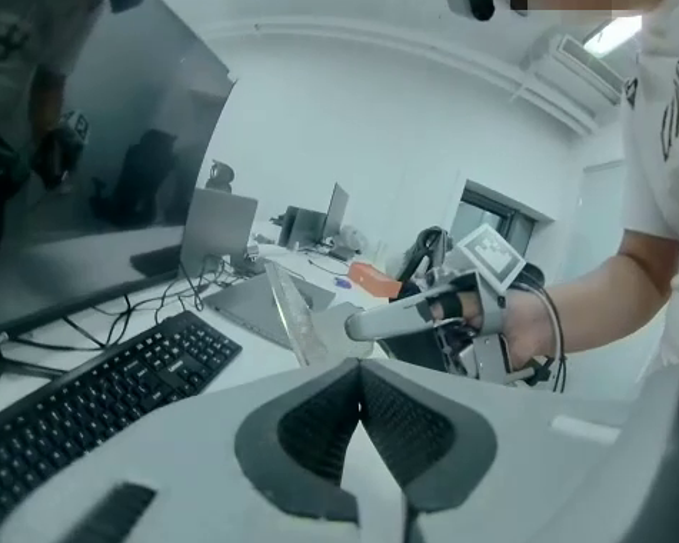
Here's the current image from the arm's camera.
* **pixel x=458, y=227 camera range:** 7.5 ft
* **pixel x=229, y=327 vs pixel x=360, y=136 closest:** Pixel x=229, y=327
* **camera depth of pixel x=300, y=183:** 7.1 ft
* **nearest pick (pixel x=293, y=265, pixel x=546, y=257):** Pixel x=293, y=265
